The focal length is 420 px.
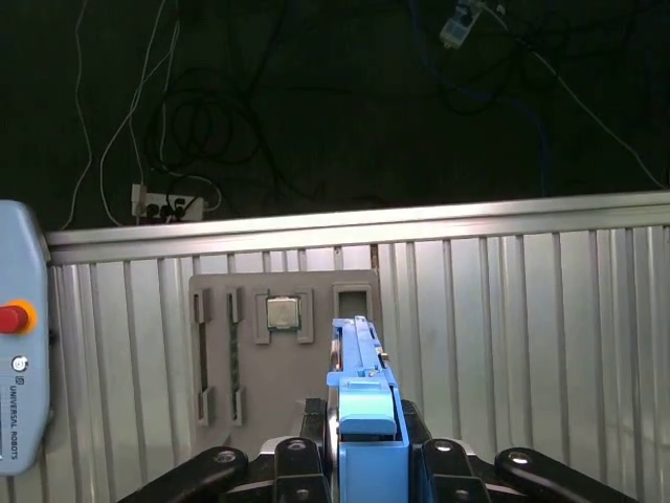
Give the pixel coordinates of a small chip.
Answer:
(281, 312)

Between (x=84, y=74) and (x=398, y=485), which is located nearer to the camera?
(x=398, y=485)

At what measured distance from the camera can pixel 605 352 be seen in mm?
454

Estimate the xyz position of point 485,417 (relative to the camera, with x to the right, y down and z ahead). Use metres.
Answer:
(0.168, 0.179, 0.460)

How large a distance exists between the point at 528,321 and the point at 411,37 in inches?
43.54

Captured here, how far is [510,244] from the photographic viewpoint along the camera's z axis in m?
0.45

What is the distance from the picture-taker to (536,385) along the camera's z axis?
45.7 cm

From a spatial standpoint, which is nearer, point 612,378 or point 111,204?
point 612,378

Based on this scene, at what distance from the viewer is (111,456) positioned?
0.47 metres

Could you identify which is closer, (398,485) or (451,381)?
(398,485)

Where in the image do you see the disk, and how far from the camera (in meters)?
(361,383), 0.132 meters

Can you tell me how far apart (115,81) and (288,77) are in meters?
0.56

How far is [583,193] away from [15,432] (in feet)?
4.77

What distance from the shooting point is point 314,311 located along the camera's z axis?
451mm

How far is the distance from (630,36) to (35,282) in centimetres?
163.4

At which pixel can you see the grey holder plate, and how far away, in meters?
[215, 347], 0.456 meters

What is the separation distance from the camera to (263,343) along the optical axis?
44.9 cm

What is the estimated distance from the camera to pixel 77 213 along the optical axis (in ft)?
4.34

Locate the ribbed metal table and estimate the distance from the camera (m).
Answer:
[523,347], 0.457 m

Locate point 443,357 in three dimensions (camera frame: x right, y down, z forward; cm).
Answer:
(12.0, 11.2, 45.9)

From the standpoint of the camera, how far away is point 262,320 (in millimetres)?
447
